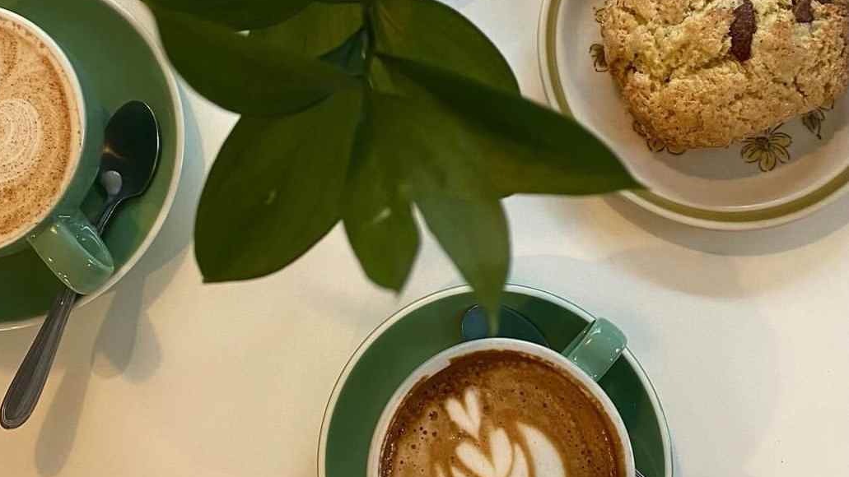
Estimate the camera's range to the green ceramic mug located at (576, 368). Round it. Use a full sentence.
The z-distance from the camera to the green ceramic mug located at (576, 368) is 63 cm.
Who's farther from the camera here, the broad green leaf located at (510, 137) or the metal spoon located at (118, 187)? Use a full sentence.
Of the broad green leaf located at (510, 137) and the metal spoon located at (118, 187), the more remote from the camera is the metal spoon.
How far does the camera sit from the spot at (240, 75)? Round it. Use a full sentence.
The distance between the lens and the spot at (240, 75) is 45 cm.
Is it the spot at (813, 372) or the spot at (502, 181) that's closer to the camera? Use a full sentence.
Between the spot at (813, 372) and the spot at (502, 181), the one that comes first in depth is the spot at (502, 181).
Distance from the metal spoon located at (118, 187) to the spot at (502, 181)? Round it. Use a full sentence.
Taking depth into account, the spot at (502, 181) and the metal spoon located at (118, 187) are 27 cm apart.
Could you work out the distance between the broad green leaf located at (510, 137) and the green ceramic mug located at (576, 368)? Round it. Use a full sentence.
The 3D distance between the broad green leaf located at (510, 137) and the green ceramic mug located at (576, 368) comes to 22 cm.
